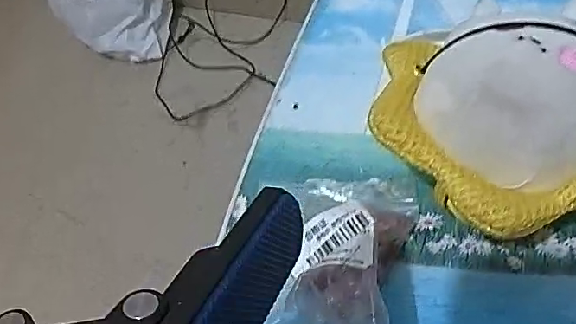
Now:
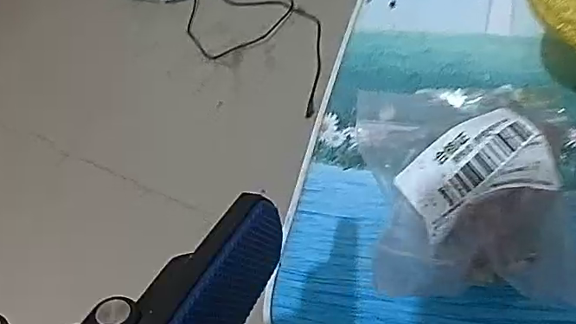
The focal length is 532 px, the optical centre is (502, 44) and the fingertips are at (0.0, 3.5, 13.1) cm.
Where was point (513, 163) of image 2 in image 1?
[350, 245]
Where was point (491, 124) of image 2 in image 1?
[344, 213]
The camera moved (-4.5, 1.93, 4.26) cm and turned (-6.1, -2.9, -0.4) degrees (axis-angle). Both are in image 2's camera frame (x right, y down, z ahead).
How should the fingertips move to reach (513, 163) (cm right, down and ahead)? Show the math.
In image 1: (350, 245)
Lens distortion: too large to triangulate
Depth ≈ 12.8 cm
Right of the camera = (x − centre x) × depth / focal length = (513 − 502) × 12.8 / 532 = 0.3 cm
Down from the camera = (y − centre y) × depth / focal length = (163 − 44) × 12.8 / 532 = 2.9 cm
From the fingertips = (right, down, depth) − fingertips = (0.3, 2.9, 12.8) − (0.0, 3.5, 13.1) = (0.3, -0.6, -0.3) cm
If I closed now, would that point be between the fingertips? yes
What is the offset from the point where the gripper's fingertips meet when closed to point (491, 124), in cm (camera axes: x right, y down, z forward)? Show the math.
In image 1: (344, 213)
Lens distortion: too large to triangulate
Depth ≈ 14.4 cm
Right of the camera = (x − centre x) × depth / focal length = (491 − 502) × 14.4 / 532 = -0.3 cm
Down from the camera = (y − centre y) × depth / focal length = (124 − 44) × 14.4 / 532 = 2.2 cm
From the fingertips = (right, down, depth) − fingertips = (-0.3, 2.2, 14.4) − (0.0, 3.5, 13.1) = (-0.3, -1.3, 1.3) cm
If I closed now, would that point be between the fingertips? no
